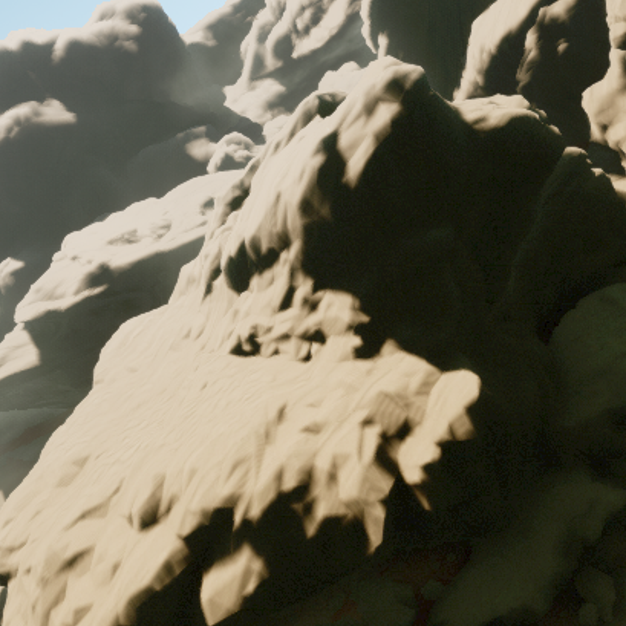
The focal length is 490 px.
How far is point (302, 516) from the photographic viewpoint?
397 inches

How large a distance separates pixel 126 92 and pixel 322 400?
9067 cm

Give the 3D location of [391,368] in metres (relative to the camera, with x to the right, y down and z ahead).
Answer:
(1.88, 1.36, 11.39)

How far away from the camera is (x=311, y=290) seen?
13699 millimetres

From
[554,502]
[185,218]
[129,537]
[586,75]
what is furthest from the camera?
[185,218]

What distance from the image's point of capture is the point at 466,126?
12524mm

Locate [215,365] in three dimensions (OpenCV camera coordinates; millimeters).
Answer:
(-3000, 1766, 15875)

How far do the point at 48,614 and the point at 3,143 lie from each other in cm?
7913

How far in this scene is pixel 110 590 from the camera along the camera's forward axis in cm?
1206

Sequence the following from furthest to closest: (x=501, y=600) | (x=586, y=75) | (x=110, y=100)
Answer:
(x=110, y=100) > (x=586, y=75) > (x=501, y=600)

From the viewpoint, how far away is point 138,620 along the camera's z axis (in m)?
11.3

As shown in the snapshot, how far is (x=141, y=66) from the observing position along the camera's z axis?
88.7 metres

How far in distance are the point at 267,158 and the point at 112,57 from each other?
8316cm

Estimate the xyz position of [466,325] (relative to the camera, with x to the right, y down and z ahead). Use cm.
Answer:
(385, 36, 1191)

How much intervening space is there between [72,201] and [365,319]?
73510mm

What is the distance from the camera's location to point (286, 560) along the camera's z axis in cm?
999

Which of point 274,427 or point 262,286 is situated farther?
point 262,286

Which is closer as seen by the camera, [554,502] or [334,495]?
[334,495]

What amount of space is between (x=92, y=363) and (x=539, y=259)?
44097mm

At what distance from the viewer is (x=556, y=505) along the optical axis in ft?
35.5

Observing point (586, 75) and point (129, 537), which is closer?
point (129, 537)

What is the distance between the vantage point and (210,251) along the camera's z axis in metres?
20.3

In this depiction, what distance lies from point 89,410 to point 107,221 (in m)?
49.4
